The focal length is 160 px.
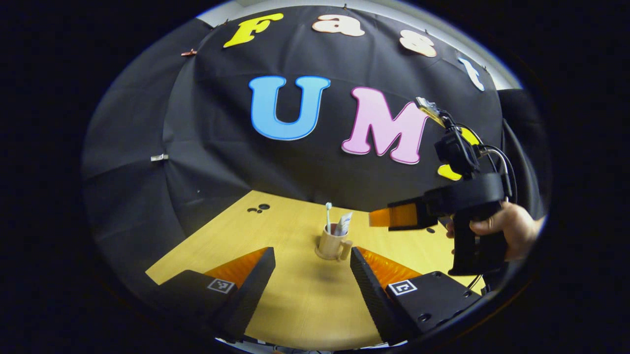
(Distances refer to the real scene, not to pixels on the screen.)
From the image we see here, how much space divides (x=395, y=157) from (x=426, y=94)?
370 mm

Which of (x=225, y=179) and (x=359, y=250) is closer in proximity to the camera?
(x=359, y=250)

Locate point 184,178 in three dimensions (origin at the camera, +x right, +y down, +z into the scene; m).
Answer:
(-0.641, -0.017, 0.582)

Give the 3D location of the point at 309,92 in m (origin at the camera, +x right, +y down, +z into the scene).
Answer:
(-0.019, -0.393, 0.523)

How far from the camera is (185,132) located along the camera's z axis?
1.777ft

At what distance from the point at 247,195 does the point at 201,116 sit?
523 mm

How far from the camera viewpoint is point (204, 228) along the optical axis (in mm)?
438

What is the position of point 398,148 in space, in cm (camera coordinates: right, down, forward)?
(35.0, -15.7, 58.0)

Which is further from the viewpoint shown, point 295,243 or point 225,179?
point 225,179

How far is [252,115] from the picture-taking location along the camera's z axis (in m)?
0.579

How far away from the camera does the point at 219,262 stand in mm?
326

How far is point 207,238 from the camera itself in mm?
399

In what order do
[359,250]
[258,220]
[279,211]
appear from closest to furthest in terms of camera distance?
[359,250] → [258,220] → [279,211]

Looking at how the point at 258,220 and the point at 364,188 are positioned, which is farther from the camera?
the point at 364,188

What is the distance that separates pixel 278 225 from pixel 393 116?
0.665 meters

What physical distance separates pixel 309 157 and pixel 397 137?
1.263ft

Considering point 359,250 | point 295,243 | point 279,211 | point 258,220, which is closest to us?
point 359,250

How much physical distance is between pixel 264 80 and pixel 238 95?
0.444ft

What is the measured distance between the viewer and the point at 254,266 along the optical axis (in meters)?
0.104

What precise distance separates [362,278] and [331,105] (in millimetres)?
614

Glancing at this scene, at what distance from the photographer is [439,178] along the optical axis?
597 mm

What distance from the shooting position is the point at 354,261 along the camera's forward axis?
0.135 m

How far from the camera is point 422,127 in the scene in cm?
51.9
